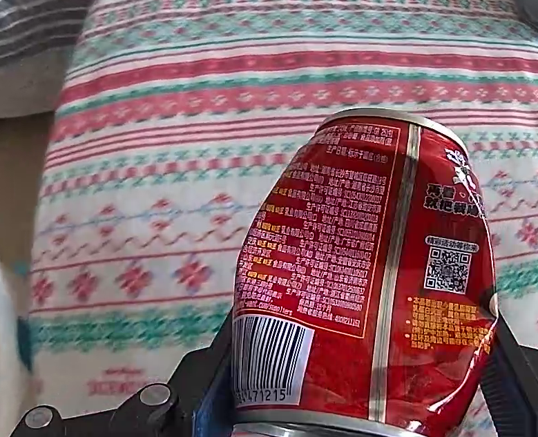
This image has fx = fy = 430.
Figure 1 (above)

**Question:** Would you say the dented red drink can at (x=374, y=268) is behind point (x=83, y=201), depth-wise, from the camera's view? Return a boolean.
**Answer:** false

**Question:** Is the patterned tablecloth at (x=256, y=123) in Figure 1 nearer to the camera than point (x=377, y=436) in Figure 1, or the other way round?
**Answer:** point (x=377, y=436) in Figure 1

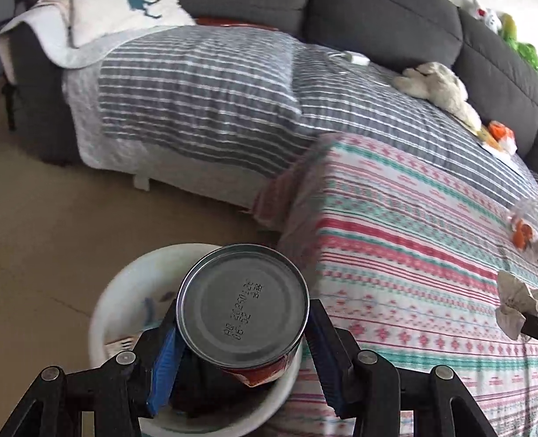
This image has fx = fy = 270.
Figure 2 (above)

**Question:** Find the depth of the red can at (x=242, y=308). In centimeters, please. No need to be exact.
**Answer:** 10 cm

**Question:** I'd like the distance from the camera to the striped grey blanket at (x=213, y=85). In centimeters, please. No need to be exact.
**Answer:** 43 cm

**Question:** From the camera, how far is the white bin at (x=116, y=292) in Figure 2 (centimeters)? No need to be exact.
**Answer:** 21 cm

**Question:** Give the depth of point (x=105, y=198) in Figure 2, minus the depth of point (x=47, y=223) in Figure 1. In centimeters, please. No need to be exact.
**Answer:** 41 cm

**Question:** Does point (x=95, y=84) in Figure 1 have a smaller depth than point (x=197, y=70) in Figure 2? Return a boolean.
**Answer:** true

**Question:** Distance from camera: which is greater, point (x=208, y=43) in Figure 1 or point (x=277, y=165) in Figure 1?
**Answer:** point (x=208, y=43) in Figure 1

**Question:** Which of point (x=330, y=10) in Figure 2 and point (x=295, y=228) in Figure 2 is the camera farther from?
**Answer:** point (x=330, y=10) in Figure 2

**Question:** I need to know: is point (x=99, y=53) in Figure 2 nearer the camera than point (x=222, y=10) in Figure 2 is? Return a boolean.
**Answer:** true

